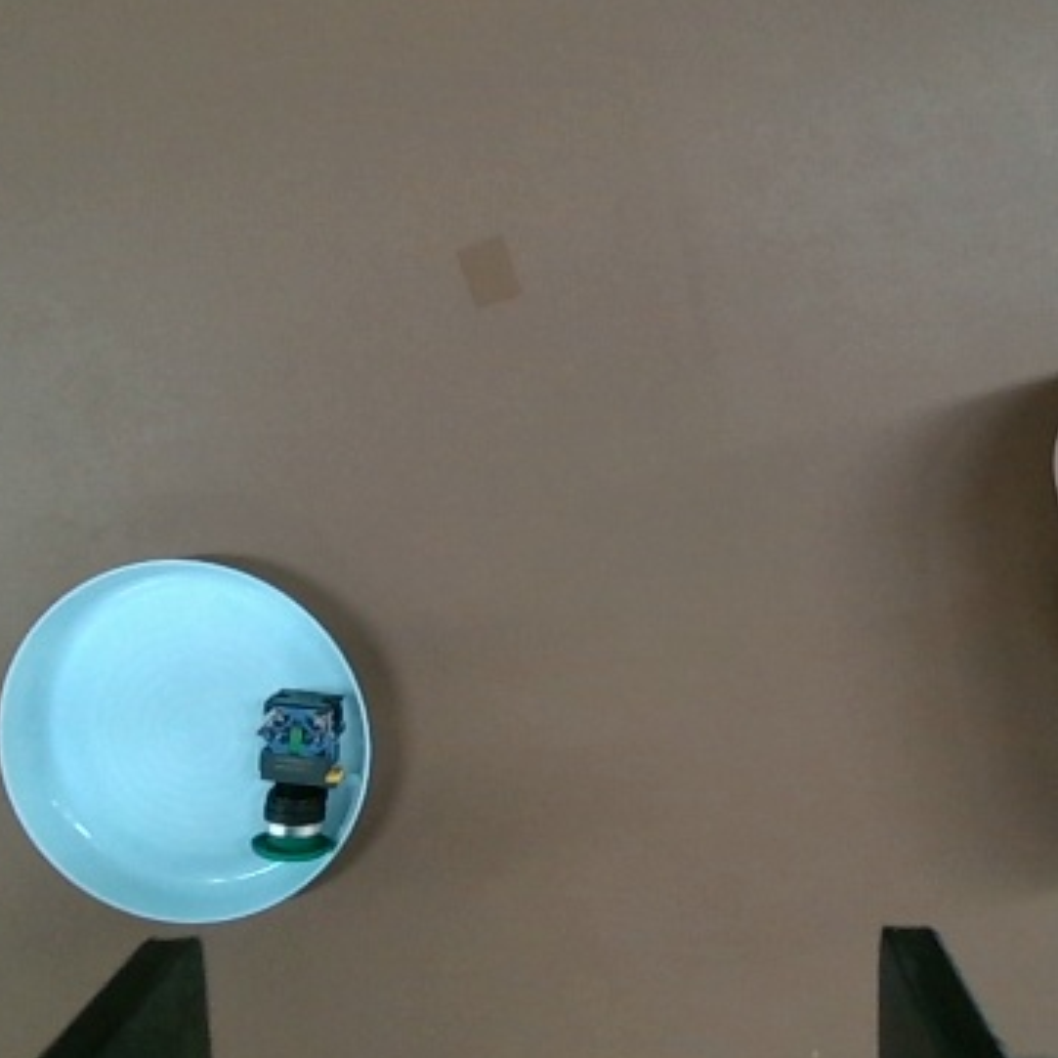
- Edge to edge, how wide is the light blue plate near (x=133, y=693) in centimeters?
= 18
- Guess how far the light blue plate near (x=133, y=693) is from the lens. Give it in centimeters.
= 57
